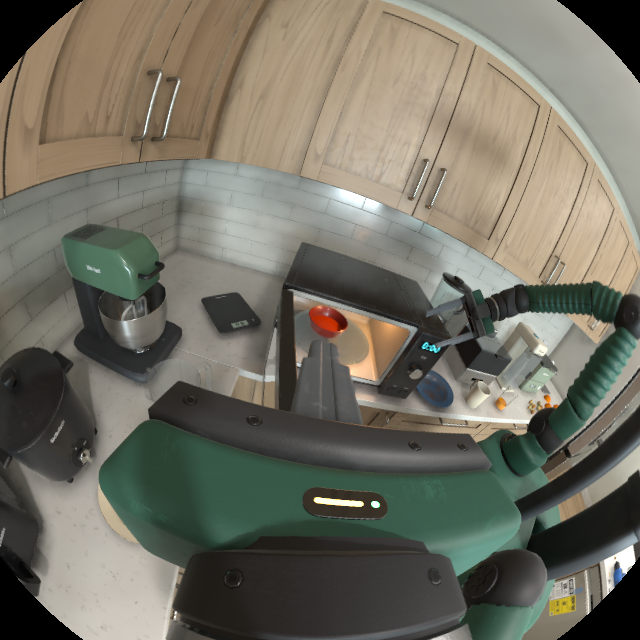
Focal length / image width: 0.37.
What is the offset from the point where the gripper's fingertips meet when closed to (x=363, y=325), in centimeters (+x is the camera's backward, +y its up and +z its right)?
(-81.4, 0.5, 18.1)

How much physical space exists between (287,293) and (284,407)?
0.293m

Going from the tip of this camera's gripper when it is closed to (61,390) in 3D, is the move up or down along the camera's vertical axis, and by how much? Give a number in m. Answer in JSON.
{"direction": "down", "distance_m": 0.100}

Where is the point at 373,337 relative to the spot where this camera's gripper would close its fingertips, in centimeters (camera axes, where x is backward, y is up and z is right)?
(-72.1, -3.9, 20.4)

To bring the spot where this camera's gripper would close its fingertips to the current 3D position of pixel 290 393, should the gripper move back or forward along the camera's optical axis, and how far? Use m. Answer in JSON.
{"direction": "forward", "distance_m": 0.143}

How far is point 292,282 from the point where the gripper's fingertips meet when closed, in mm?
420

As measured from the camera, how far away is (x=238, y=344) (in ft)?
2.475

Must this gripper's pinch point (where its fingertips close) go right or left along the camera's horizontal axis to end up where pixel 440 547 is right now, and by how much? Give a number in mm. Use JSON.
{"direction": "right", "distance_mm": 24}

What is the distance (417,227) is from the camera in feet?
3.319

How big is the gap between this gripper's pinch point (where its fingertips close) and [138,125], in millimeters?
530

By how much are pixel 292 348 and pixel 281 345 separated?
0.019m

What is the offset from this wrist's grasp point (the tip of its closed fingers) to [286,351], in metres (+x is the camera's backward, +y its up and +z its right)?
(-0.208, -0.024, -0.057)

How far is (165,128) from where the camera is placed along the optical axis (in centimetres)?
29.8

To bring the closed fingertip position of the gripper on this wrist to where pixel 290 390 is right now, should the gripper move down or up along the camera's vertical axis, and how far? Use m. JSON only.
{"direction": "down", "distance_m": 0.073}

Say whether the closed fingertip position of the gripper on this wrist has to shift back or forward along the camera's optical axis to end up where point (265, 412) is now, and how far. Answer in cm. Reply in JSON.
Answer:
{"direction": "back", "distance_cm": 11.6}

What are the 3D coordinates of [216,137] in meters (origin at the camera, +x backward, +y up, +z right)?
(-0.579, 0.602, -0.342)

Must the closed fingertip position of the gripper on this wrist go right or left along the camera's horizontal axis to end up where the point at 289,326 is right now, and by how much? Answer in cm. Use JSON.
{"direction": "left", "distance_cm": 5.9}

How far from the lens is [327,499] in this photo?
0.133 feet

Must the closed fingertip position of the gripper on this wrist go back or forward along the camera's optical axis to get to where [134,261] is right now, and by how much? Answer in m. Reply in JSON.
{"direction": "forward", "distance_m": 0.216}
